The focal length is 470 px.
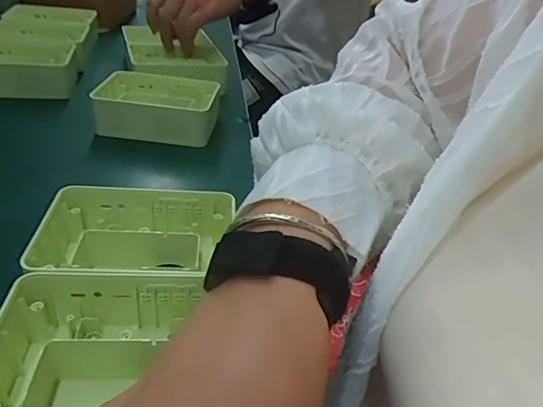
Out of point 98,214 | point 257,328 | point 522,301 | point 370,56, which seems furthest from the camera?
point 98,214

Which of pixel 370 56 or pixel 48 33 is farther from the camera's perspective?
pixel 48 33

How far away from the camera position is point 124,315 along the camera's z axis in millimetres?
325

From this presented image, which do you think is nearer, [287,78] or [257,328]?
[257,328]

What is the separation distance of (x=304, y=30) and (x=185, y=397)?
107.3 cm

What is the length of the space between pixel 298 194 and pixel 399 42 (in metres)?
0.143

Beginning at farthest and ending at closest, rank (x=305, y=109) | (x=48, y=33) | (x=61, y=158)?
(x=48, y=33) → (x=61, y=158) → (x=305, y=109)

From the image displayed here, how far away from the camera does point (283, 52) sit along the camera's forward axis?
113.1 centimetres

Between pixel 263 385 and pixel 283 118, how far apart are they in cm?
15.7

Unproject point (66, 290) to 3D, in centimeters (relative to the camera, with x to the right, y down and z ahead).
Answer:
(-13.4, 5.7, 30.8)

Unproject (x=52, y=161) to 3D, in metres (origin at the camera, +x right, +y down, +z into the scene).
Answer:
(-0.268, -0.051, 0.578)

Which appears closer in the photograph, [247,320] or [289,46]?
[247,320]

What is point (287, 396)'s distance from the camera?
0.591 ft

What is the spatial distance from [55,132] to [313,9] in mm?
727

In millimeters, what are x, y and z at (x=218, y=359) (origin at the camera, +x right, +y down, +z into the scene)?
(-21, 60, 183)

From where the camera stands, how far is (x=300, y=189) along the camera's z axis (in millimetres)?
235

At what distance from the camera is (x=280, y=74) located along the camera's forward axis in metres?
1.127

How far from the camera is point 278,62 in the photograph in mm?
1117

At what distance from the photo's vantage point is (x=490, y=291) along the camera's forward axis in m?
0.174

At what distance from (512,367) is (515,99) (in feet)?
0.311

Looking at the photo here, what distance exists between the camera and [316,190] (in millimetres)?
235

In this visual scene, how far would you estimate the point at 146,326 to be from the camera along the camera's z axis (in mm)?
329

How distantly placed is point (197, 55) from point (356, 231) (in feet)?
1.978
